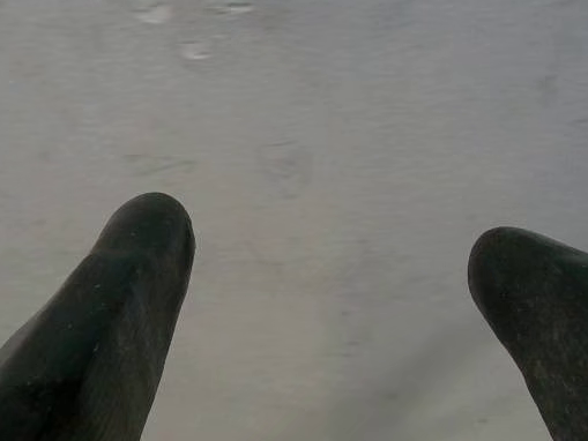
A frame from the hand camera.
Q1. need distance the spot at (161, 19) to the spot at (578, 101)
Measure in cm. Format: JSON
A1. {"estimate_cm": 20.6}

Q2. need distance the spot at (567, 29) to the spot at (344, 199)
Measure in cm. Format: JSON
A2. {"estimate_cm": 14.1}

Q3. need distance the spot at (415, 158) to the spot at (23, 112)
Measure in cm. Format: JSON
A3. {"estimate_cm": 22.4}

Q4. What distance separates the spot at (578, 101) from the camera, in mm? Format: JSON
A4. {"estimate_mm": 221}

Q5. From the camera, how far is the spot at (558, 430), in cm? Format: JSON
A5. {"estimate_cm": 7.3}

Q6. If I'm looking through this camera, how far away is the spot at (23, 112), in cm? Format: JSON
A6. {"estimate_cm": 26.9}

